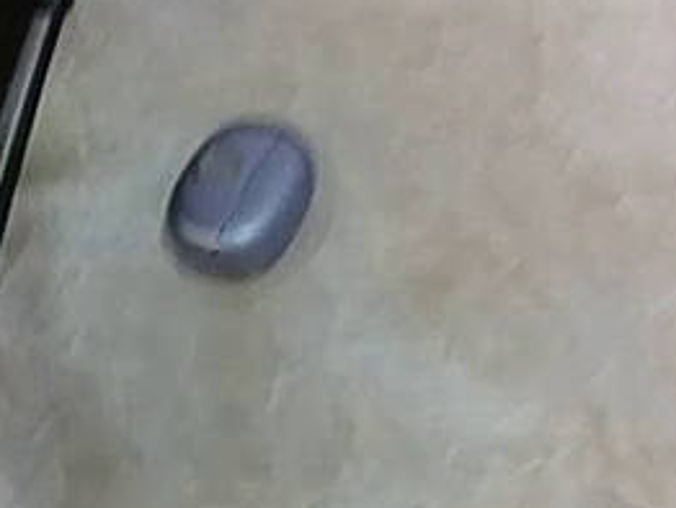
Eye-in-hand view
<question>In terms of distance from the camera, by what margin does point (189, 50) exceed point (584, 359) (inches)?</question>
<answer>2.9</answer>
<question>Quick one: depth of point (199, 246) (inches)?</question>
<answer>12.1</answer>
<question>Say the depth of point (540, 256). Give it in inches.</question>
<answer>13.1</answer>
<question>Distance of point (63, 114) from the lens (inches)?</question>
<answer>14.3</answer>
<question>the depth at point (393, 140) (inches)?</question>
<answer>14.1</answer>
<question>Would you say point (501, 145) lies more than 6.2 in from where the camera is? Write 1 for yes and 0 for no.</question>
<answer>1</answer>
